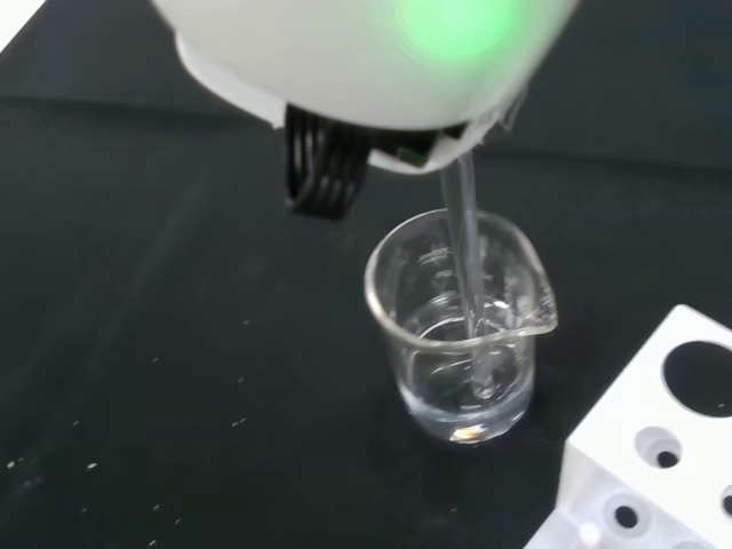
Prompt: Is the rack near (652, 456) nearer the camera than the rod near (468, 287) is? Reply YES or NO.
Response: YES

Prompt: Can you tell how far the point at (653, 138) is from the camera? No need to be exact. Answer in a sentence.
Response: The distance from the camera to the point at (653, 138) is 42 cm.

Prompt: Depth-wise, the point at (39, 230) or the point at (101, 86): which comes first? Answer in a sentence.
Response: When the point at (39, 230) and the point at (101, 86) are compared by distance to the camera, the closer is the point at (39, 230).

